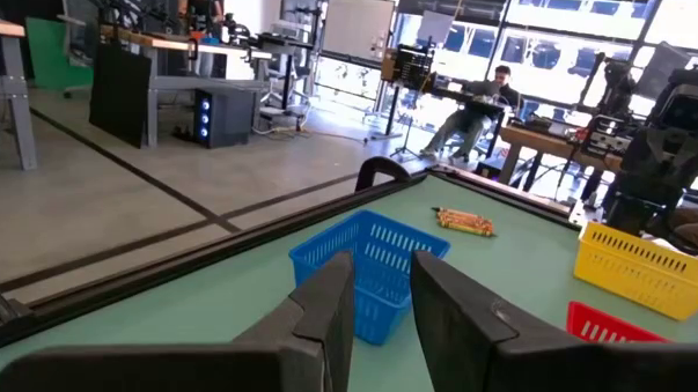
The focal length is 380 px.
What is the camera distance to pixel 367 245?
0.46 meters

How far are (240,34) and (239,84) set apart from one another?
0.49m

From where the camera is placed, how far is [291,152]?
3528 millimetres

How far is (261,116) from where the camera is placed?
4.00m

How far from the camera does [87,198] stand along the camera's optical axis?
204.8 cm

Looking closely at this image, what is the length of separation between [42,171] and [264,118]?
2.15m

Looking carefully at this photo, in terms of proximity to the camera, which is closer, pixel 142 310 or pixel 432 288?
pixel 432 288

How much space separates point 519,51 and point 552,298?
3.90 meters

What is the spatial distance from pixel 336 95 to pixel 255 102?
5.740 feet

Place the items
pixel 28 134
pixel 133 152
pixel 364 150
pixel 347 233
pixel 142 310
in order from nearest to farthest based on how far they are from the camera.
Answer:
1. pixel 142 310
2. pixel 347 233
3. pixel 28 134
4. pixel 133 152
5. pixel 364 150

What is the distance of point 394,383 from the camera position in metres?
0.30

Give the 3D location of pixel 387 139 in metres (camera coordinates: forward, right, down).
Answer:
(4.557, 0.459, -0.683)

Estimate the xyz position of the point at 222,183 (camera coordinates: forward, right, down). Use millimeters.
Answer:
(2571, -867, -86)

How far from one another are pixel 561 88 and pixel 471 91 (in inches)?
32.54

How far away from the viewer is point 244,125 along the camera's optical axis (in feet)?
11.14

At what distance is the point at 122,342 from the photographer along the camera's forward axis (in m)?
0.29

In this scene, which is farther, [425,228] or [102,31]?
[102,31]

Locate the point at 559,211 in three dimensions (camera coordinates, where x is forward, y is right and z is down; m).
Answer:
(0.743, 0.419, 0.030)

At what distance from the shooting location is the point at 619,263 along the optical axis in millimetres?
481

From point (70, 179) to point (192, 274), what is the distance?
238.0cm

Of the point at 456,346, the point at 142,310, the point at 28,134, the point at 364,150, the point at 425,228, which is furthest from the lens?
the point at 364,150

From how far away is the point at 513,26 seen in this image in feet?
12.21
